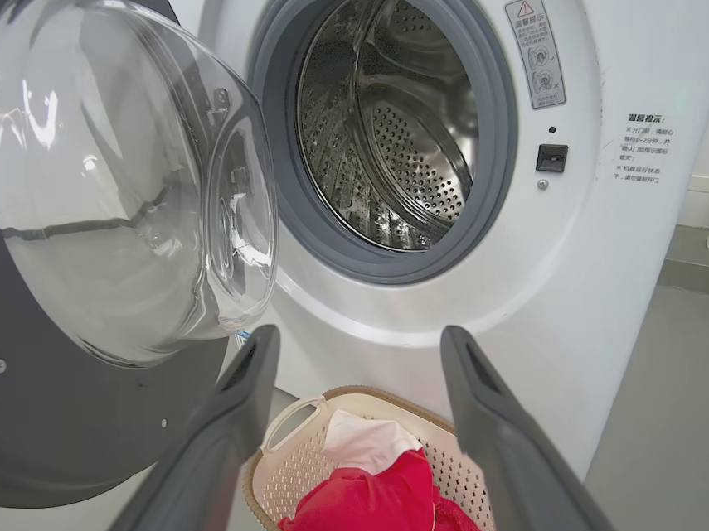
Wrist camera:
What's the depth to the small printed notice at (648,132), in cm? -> The depth is 27.0 cm.
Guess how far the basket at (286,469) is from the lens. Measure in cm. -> Looks like 51.1 cm.
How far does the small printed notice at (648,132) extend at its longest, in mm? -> About 47 mm.
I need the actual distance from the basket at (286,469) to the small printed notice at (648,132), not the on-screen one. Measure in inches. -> Best guess: 20.0 in.
